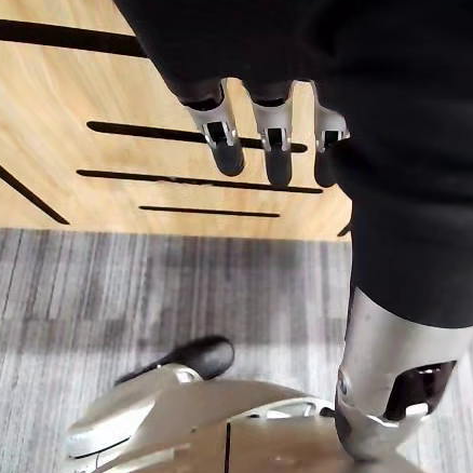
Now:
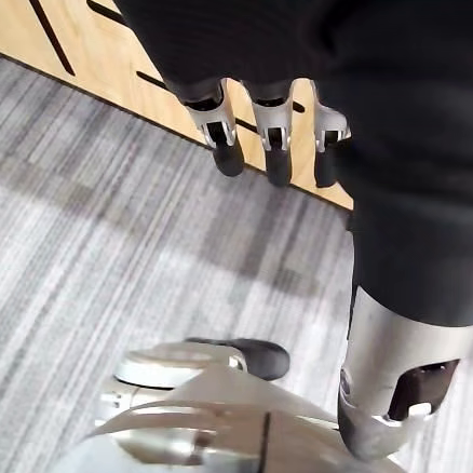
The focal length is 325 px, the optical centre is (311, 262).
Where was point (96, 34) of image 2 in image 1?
[90, 188]
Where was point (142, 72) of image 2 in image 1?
[144, 204]
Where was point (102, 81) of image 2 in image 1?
[99, 223]
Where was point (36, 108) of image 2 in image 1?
[35, 260]
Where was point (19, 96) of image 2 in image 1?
[13, 256]
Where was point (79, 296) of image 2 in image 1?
hidden
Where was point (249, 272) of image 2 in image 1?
[300, 338]
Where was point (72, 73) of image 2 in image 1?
[66, 223]
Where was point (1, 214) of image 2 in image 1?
[45, 381]
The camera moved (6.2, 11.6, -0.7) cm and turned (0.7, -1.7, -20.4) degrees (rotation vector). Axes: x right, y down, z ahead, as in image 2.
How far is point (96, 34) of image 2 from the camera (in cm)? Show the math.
Match in image 1: (90, 188)
Lens distortion: small
Without the rotation = (90, 188) rotated by (-0.7, 1.7, 20.4) degrees = (142, 124)
Parallax in y = 124 - 34 = 90 px
Pixels from centre = 124 - 262 = -138 px
Depth = (focal length * move down - pixels from centre * move ahead) / parallax = (325 * 11.6 - (-138) * (-0.7)) / 90 = (3770 - 96.6) / 90 = 3673.4 / 90 = 40.8 cm
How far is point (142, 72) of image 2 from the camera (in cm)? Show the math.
Match in image 1: (144, 204)
Lens distortion: small
Without the rotation = (144, 204) rotated by (-0.7, 1.7, 20.4) degrees = (186, 157)
Parallax in y = 157 - 72 = 85 px
Pixels from centre = 157 - 262 = -105 px
Depth = (focal length * move down - pixels from centre * move ahead) / parallax = (325 * 11.6 - (-105) * (-0.7)) / 85 = (3770 - 73.5) / 85 = 3696.5 / 85 = 43.5 cm
